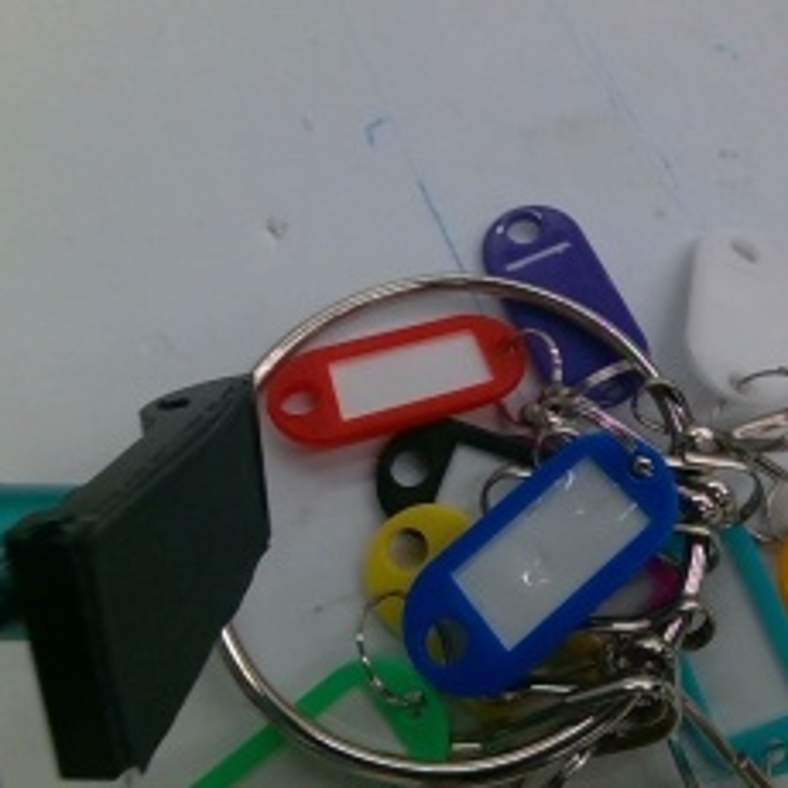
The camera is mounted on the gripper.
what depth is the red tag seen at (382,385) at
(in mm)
about 137 mm
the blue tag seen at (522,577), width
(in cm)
about 2.1 cm
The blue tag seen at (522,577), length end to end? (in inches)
about 1.9 in
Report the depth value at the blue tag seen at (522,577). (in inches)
about 4.4 in
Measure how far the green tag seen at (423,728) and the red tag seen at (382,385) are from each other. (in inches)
about 2.3 in
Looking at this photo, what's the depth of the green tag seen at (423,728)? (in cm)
about 10.6 cm
